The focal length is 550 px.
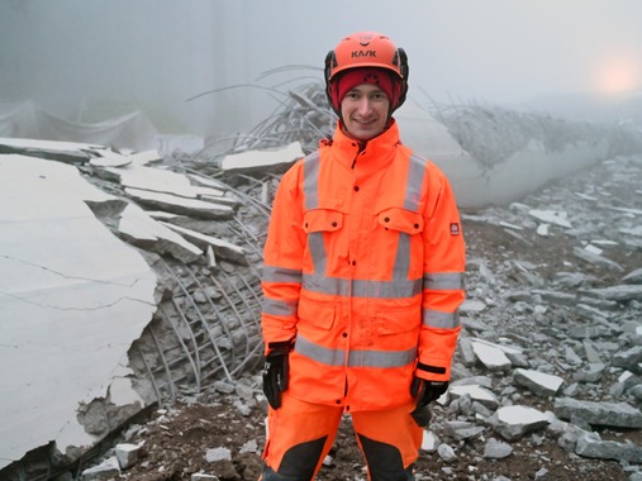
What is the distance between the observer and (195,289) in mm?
4131

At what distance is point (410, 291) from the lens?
2050 millimetres

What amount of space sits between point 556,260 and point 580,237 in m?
1.74

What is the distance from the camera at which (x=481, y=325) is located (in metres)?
5.53

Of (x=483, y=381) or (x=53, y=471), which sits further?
(x=483, y=381)

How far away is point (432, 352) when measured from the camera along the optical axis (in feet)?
6.73

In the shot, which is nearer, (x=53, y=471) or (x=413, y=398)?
(x=413, y=398)

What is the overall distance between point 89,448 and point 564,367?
12.8 feet

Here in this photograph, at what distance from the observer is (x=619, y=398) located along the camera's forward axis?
173 inches

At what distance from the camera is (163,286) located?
3788 mm

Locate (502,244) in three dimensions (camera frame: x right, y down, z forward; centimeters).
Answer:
(269, 7, 838)

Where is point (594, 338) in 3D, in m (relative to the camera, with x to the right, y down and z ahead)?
(2.67, 0.96, 5.55)

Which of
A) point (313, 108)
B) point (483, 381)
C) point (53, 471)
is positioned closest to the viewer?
point (53, 471)

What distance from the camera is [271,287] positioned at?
214cm

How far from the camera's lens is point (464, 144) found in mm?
10069

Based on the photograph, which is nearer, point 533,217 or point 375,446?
point 375,446

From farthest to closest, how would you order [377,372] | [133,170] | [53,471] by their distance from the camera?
[133,170]
[53,471]
[377,372]

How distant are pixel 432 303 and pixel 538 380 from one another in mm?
2758

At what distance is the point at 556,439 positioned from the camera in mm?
3706

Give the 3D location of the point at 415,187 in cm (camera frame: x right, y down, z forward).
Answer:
(35, -19, 207)

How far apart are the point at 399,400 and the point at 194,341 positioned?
215cm

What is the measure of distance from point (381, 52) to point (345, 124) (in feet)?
0.95

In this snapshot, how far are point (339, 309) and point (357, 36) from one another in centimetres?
102
